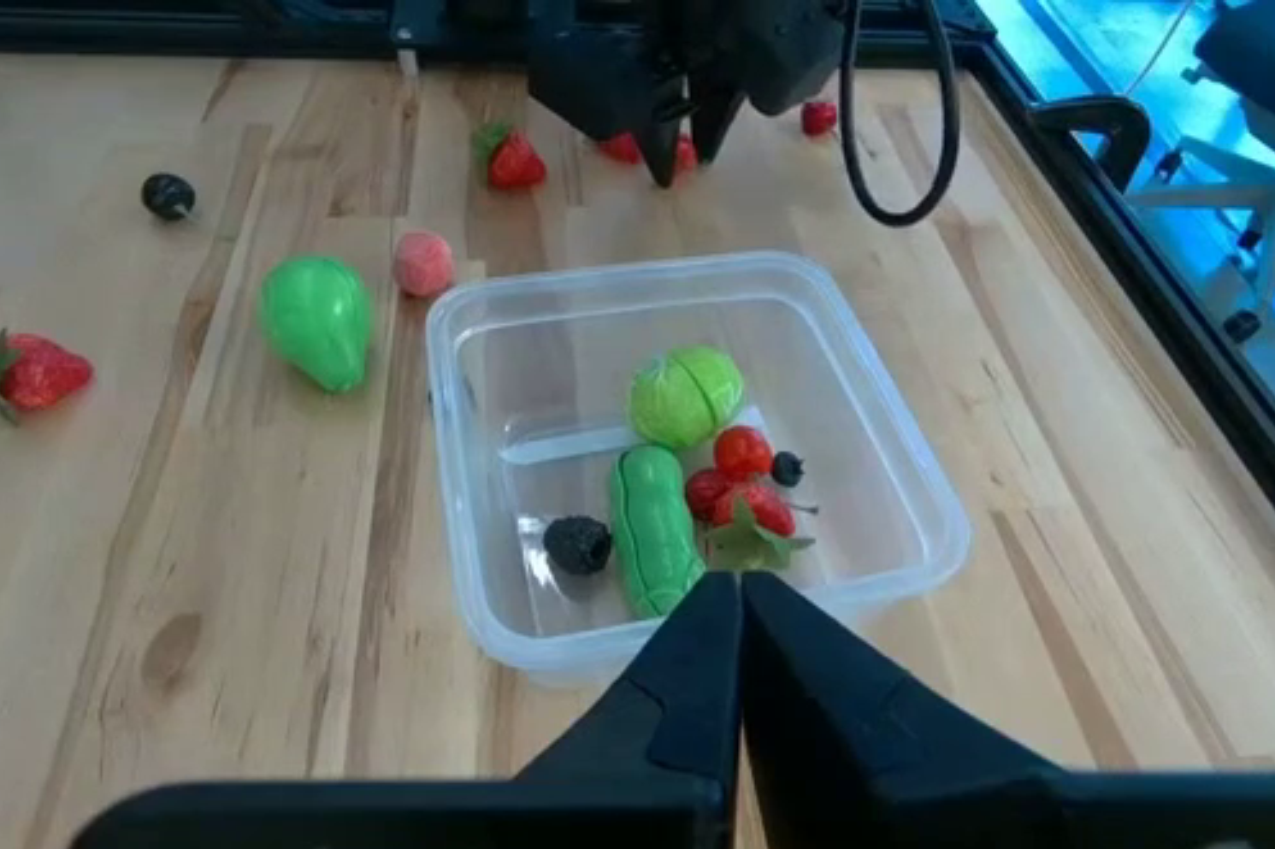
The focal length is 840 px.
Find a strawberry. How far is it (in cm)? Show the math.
Pixel: (26, 368)
Edges: (3, 332), (50, 403)
Apparent span = sqrt((50 - 3)^2 + (403 - 332)^2) = 85 px
Physical span: about 3.4 cm
Depth = focal length * physical span / apparent span = 840 * 3.4 / 85 = 33.6 cm
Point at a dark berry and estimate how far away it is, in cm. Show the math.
Pixel: (575, 537)
Edges: (545, 545), (611, 545)
Apparent span = 611 - 545 = 66 px
Physical span: about 2.6 cm
Depth = focal length * physical span / apparent span = 840 * 2.6 / 66 = 33.1 cm
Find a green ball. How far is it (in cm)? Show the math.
Pixel: (688, 386)
Edges: (631, 423), (737, 370)
Apparent span = sqrt((737 - 631)^2 + (423 - 370)^2) = 119 px
Physical span: about 5.1 cm
Depth = focal length * physical span / apparent span = 840 * 5.1 / 119 = 36.0 cm
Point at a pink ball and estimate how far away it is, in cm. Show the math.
Pixel: (427, 252)
Edges: (424, 232), (424, 296)
Apparent span = 296 - 232 = 64 px
Physical span: about 3.2 cm
Depth = focal length * physical span / apparent span = 840 * 3.2 / 64 = 42.0 cm
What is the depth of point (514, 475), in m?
0.364
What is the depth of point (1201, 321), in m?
0.450
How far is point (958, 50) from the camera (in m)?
0.636
